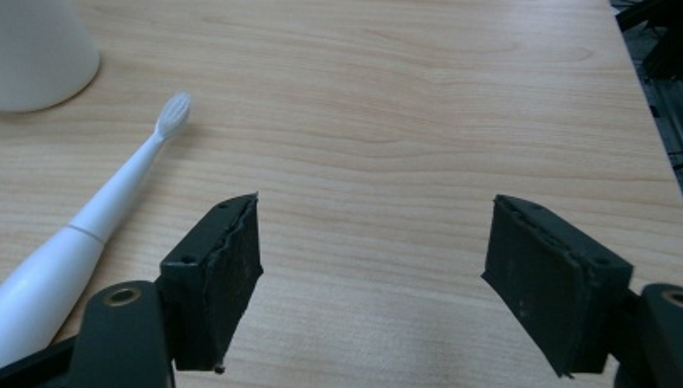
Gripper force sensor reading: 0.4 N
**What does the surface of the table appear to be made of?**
Wood or wood-effect laminate

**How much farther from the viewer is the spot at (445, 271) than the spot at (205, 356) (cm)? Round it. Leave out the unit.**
8

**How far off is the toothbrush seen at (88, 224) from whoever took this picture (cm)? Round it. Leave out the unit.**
15

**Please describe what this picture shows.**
The picture shows a white toothbrush lying on a light, wood-grained table beside part of a pale, rounded object, with two dark gripper jaws in the foreground.

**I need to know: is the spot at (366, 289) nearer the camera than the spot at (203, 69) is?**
yes

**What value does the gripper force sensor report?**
The gripper force sensor reports 0.4 N.

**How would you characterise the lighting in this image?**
The lighting is soft and rather dim, with only faint shadows.

